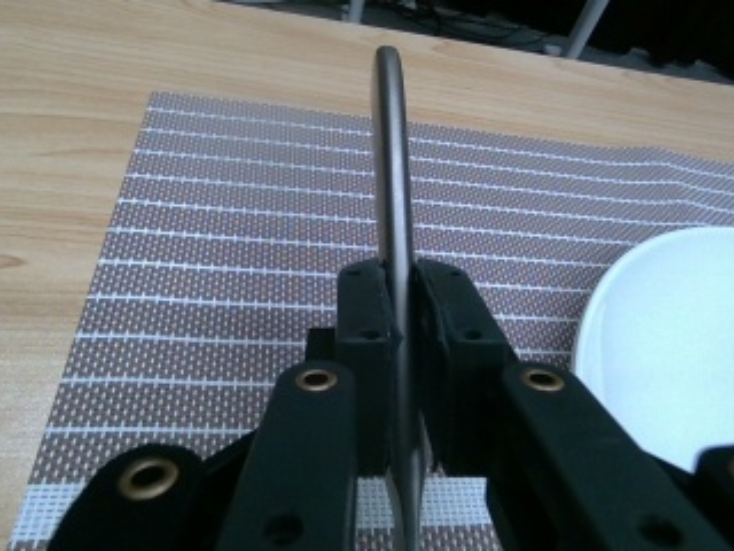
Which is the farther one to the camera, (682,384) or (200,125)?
(200,125)

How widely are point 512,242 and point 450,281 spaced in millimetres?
98

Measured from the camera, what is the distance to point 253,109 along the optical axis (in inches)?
8.04

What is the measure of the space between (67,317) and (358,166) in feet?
0.376

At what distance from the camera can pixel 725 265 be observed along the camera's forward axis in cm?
18.2

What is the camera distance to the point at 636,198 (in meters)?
0.221

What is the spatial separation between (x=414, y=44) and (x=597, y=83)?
0.353 ft

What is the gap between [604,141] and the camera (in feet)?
0.809

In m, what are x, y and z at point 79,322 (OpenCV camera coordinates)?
(-0.078, 0.013, 0.131)

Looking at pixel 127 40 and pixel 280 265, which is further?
pixel 127 40

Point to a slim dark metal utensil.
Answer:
(391, 150)

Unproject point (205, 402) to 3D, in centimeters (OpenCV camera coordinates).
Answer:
(-4.1, 3.2, 12.5)

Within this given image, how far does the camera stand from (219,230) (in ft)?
0.529

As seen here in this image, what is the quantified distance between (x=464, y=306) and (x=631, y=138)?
21.6cm

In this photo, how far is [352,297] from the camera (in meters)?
0.092

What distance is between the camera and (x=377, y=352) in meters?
0.078

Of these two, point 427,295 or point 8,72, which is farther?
point 8,72

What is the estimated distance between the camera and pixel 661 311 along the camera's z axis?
0.167 meters
